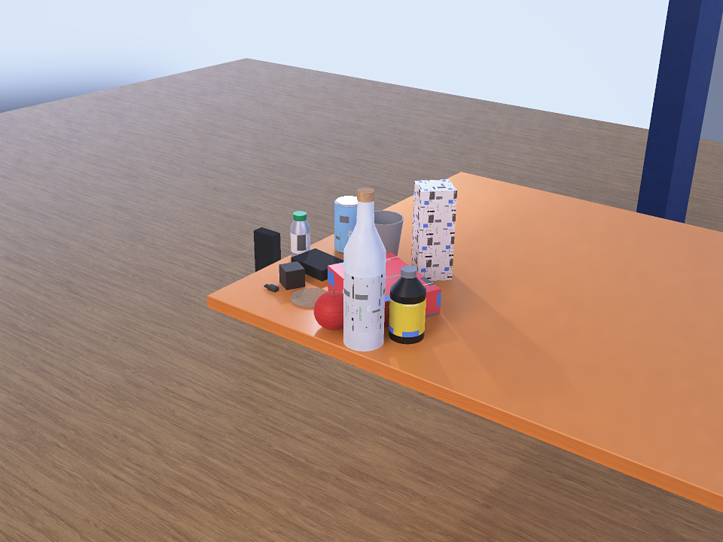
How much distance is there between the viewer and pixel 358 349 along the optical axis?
5.284ft

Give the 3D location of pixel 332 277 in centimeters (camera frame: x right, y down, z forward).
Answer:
(-6.0, 1.3, 180.7)

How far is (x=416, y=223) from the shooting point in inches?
73.12

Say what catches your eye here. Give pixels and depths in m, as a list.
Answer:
- coaster [306, 297]: 1.798 m
- bottle [300, 234]: 1.945 m

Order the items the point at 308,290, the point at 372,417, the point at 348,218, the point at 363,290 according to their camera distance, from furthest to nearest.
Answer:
the point at 372,417
the point at 348,218
the point at 308,290
the point at 363,290

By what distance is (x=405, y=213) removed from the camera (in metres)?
2.251

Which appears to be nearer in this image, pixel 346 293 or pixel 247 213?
pixel 346 293

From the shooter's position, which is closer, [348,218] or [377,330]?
[377,330]

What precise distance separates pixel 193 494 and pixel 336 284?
3.149ft

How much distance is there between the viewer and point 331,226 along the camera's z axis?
423.5 centimetres

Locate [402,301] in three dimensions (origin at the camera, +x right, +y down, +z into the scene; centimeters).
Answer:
(7.5, 5.6, 160.1)

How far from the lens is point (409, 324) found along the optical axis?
1.618 metres

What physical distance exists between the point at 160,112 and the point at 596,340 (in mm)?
4988

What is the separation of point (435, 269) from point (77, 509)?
1.235 metres

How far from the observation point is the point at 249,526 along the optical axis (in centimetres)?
231.1

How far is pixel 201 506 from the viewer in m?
2.379

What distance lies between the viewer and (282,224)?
424.5 cm

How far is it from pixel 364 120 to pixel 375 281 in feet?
14.931
